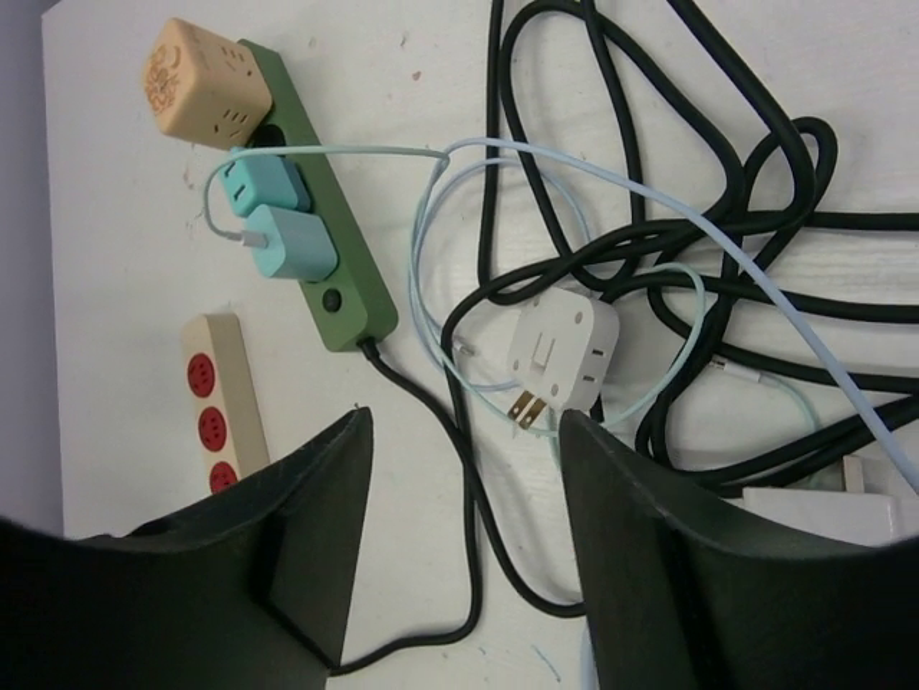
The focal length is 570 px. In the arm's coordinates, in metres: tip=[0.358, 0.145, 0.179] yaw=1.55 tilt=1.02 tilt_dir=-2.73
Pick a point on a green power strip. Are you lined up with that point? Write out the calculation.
Green power strip: at (352, 308)
Going straight down, the gripper lands at: (642, 394)
Gap right in the picture ≈ -0.178 m
Gap up in the picture ≈ 0.048 m
Picture right, in the arm's axes = (cos(yaw), sin(yaw)) = (cos(1.55), sin(1.55)) = (0.021, 1.000)
Picture up, in the arm's axes = (-sin(yaw), cos(yaw)) = (-1.000, 0.021)
Move = gap right × picture right + gap up × picture up = -0.178 × (0.021, 1.000) + 0.048 × (-1.000, 0.021) = (-0.052, -0.177) m
Goal = tip + move = (0.358, 0.145) + (-0.052, -0.177) = (0.306, -0.032) m
Distance to move = √((-0.052)² + (-0.177)²) = 0.184 m
Lined up (within 0.02 m)? 0.184 ≥ 0.02, so no
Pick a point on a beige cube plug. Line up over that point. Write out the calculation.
Beige cube plug: at (208, 97)
Going straight down, the gripper lands at: (642, 394)
Gap right in the picture ≈ -0.250 m
Gap up in the picture ≈ 0.181 m
Picture right, in the arm's axes = (cos(yaw), sin(yaw)) = (cos(1.55), sin(1.55)) = (0.021, 1.000)
Picture up, in the arm's axes = (-sin(yaw), cos(yaw)) = (-1.000, 0.021)
Move = gap right × picture right + gap up × picture up = -0.250 × (0.021, 1.000) + 0.181 × (-1.000, 0.021) = (-0.186, -0.246) m
Goal = tip + move = (0.358, 0.145) + (-0.186, -0.246) = (0.172, -0.101) m
Distance to move = √((-0.186)² + (-0.246)²) = 0.308 m
Lined up before moving (within 0.02 m)? 0.308 ≥ 0.02, so no
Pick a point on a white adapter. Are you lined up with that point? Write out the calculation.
White adapter: at (566, 334)
Going straight down, the gripper lands at: (642, 394)
Gap right in the picture ≈ -0.030 m
Gap up in the picture ≈ 0.029 m
Picture right, in the arm's axes = (cos(yaw), sin(yaw)) = (cos(1.55), sin(1.55)) = (0.021, 1.000)
Picture up, in the arm's axes = (-sin(yaw), cos(yaw)) = (-1.000, 0.021)
Move = gap right × picture right + gap up × picture up = -0.030 × (0.021, 1.000) + 0.029 × (-1.000, 0.021) = (-0.030, -0.029) m
Goal = tip + move = (0.358, 0.145) + (-0.030, -0.029) = (0.328, 0.116) m
Distance to move = √((-0.030)² + (-0.029)²) = 0.042 m
Lined up (within 0.02 m)? 0.042 ≥ 0.02, so no
